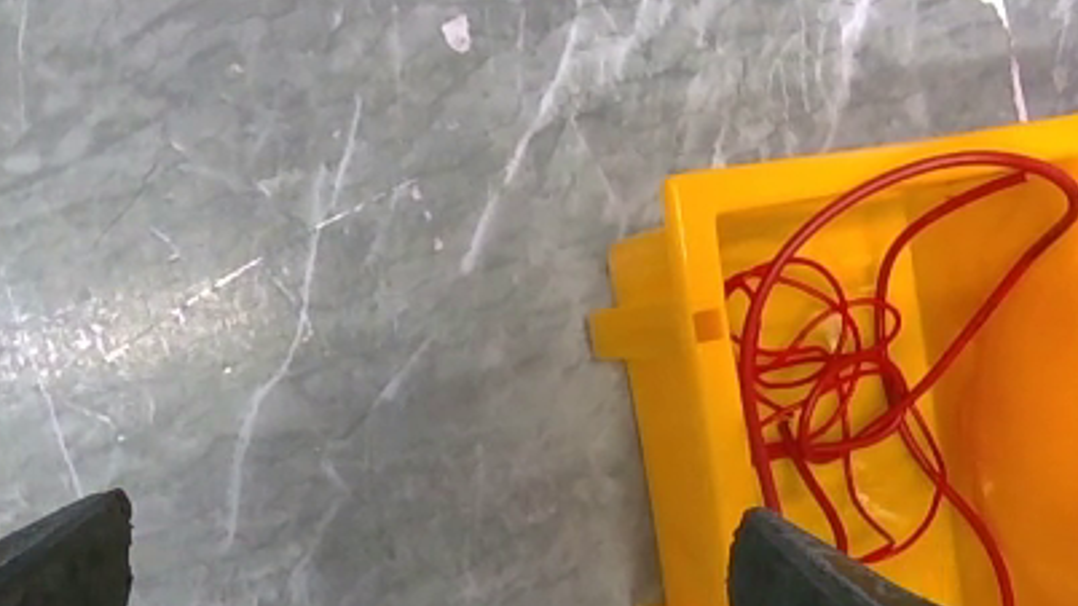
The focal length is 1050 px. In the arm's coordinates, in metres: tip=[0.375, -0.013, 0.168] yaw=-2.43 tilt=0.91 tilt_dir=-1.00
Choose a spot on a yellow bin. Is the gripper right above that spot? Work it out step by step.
Yellow bin: at (1041, 422)
Going straight down, the gripper lands at: (352, 471)
Offset right in the picture ≈ 0.185 m
Offset up in the picture ≈ 0.016 m
Picture right, in the arm's axes = (cos(yaw), sin(yaw)) = (cos(-2.43), sin(-2.43)) = (-0.757, -0.653)
Picture up, in the arm's axes = (-sin(yaw), cos(yaw)) = (0.653, -0.757)
Move = offset right * picture right + offset up * picture up = 0.185 * (-0.757, -0.653) + 0.016 * (0.653, -0.757) = (-0.130, -0.133) m
Goal = tip + move = (0.375, -0.013) + (-0.130, -0.133) = (0.245, -0.146) m
Distance to move = sqrt((-0.130)^2 + (-0.133)^2) = 0.186 m
Lined up (within 0.02 m)? 0.186 >= 0.02, so no
